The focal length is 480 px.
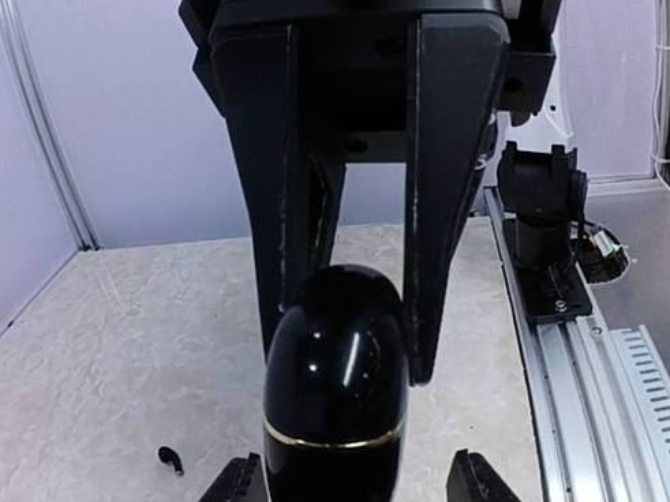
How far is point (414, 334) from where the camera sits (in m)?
0.100

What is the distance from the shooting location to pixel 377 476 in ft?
0.244

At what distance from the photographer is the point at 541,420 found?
34.7 cm

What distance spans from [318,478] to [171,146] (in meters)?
0.759

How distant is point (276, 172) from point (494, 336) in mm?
394

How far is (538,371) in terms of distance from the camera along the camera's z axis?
391 millimetres

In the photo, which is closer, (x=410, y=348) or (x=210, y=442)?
(x=410, y=348)

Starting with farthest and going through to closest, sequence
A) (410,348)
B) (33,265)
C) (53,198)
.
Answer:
(53,198)
(33,265)
(410,348)

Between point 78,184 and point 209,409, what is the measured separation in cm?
60.0

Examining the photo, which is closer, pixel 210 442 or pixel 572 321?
pixel 210 442

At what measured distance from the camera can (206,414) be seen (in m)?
0.427

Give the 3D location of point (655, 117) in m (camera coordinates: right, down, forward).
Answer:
(0.481, -0.198, 0.593)

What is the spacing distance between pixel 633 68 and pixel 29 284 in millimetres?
1026

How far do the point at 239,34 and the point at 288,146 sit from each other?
3.1 centimetres

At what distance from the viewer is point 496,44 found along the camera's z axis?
91 millimetres

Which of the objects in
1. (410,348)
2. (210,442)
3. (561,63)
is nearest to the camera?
(410,348)

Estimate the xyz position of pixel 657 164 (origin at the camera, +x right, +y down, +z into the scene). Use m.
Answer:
(0.498, -0.132, 0.622)

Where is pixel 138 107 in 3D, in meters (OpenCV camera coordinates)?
(-0.323, -0.233, 0.721)

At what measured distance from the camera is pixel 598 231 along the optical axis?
52.3cm

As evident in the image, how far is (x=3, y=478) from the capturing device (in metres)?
0.375

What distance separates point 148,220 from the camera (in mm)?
837

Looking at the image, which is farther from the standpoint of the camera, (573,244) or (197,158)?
(197,158)

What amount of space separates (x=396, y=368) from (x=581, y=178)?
1.386ft
